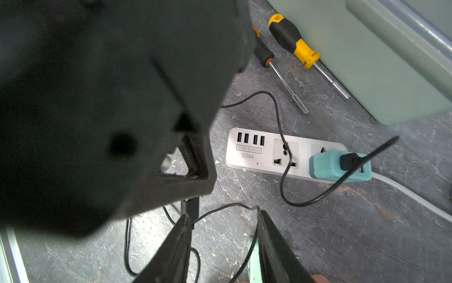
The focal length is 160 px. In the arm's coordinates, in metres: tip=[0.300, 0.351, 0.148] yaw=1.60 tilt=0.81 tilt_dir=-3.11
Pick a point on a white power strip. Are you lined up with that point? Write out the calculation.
White power strip: pixel (255, 150)
Where the gripper would land, going straight down: (222, 210)
Offset right in the picture ≈ 0.042 m
Offset up in the picture ≈ 0.072 m
Picture right, in the arm's axes = (cos(yaw), sin(yaw)) = (cos(1.60), sin(1.60)) = (-0.029, 1.000)
Picture up, in the arm's axes = (-sin(yaw), cos(yaw)) = (-1.000, -0.029)
Move = offset right × picture right + offset up × picture up = 0.042 × (-0.029, 1.000) + 0.072 × (-1.000, -0.029) = (-0.073, 0.040) m
Goal = tip + move = (0.300, 0.351) + (-0.073, 0.040) = (0.227, 0.391) m
Length of the move = √((-0.073)² + 0.040²) = 0.083 m
Lined up (within 0.02 m)? 0.083 ≥ 0.02, so no
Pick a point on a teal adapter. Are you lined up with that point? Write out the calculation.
Teal adapter: pixel (330, 164)
Where the gripper would land, going straight down: (222, 210)
Offset right in the picture ≈ 0.112 m
Offset up in the picture ≈ 0.048 m
Picture right, in the arm's axes = (cos(yaw), sin(yaw)) = (cos(1.60), sin(1.60)) = (-0.029, 1.000)
Picture up, in the arm's axes = (-sin(yaw), cos(yaw)) = (-1.000, -0.029)
Move = offset right × picture right + offset up × picture up = 0.112 × (-0.029, 1.000) + 0.048 × (-1.000, -0.029) = (-0.051, 0.111) m
Goal = tip + move = (0.300, 0.351) + (-0.051, 0.111) = (0.249, 0.462) m
Length of the move = √((-0.051)² + 0.111²) = 0.122 m
Lined up (within 0.02 m)? 0.122 ≥ 0.02, so no
